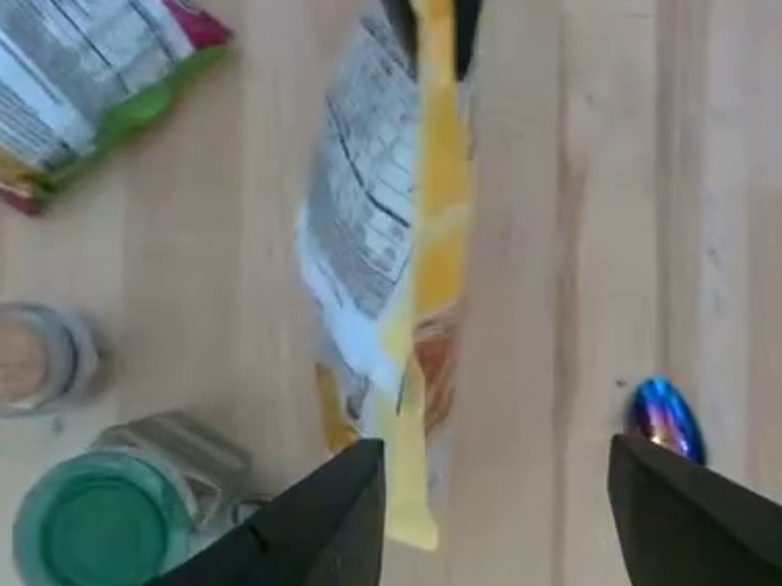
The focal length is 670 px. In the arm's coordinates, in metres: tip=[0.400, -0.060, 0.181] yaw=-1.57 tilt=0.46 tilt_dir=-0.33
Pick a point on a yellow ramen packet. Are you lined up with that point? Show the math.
Yellow ramen packet: pixel (391, 312)
Where the gripper would land: (389, 420)
Error right in the image ≈ -0.015 m
Error up in the image ≈ 0.027 m
Image right, in the arm's axes = (cos(yaw), sin(yaw)) = (cos(-1.57), sin(-1.57)) = (0.001, -1.000)
Image up, in the arm's axes = (-sin(yaw), cos(yaw)) = (1.000, 0.001)
Move = error right × image right + error up × image up = -0.015 × (0.001, -1.000) + 0.027 × (1.000, 0.001) = (0.027, 0.015) m
Target = tip + move = (0.400, -0.060) + (0.027, 0.015) = (0.427, -0.045) m
Distance to move = √(0.027² + 0.015²) = 0.031 m
Lined up (within 0.02 m)? 0.031 ≥ 0.02, so no
